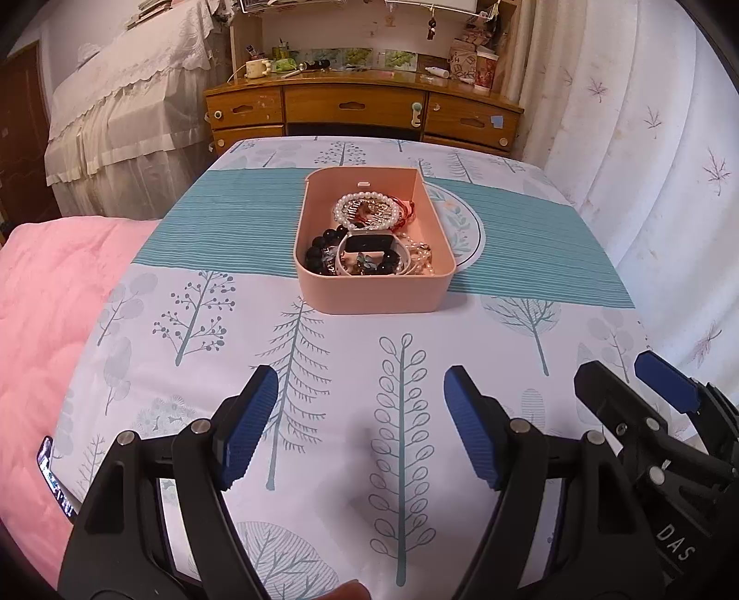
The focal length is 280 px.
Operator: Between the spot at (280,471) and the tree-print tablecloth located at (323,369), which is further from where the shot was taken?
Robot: The tree-print tablecloth located at (323,369).
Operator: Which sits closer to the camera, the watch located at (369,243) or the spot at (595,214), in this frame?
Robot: The watch located at (369,243).
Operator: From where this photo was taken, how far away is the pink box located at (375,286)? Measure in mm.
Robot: 202mm.
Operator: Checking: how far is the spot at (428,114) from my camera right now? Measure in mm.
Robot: 798mm.
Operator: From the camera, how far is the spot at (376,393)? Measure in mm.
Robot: 183mm.
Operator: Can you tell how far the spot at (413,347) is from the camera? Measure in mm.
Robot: 206mm.
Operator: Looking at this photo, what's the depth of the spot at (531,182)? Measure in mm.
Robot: 413mm.
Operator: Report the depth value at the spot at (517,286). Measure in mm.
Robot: 250mm.
